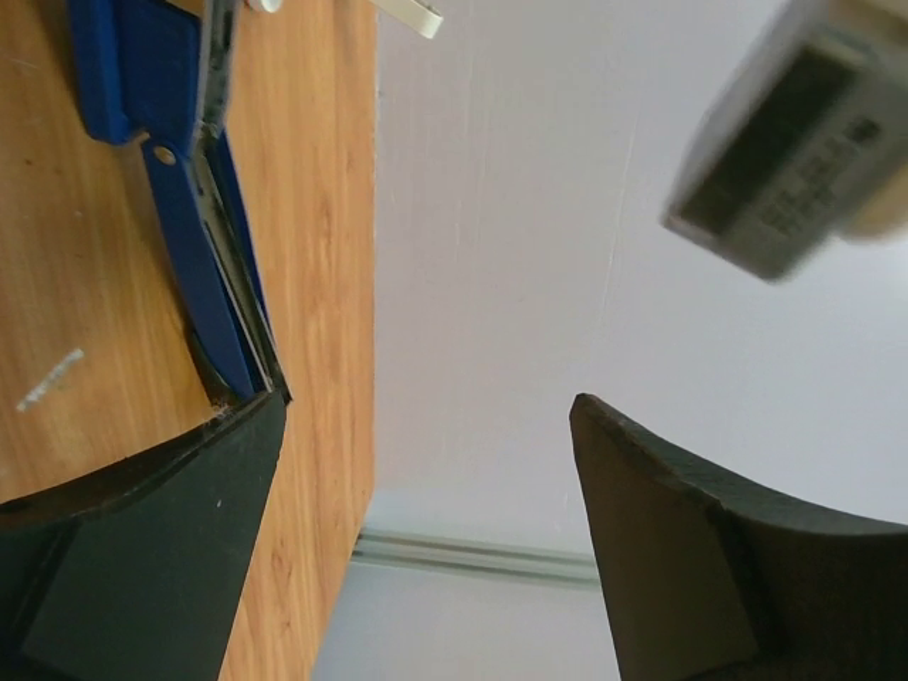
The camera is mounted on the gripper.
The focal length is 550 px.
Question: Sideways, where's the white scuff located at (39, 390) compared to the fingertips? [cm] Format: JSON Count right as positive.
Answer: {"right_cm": -10.8}

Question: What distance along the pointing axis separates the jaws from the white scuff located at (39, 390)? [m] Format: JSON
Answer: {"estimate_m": 0.005}

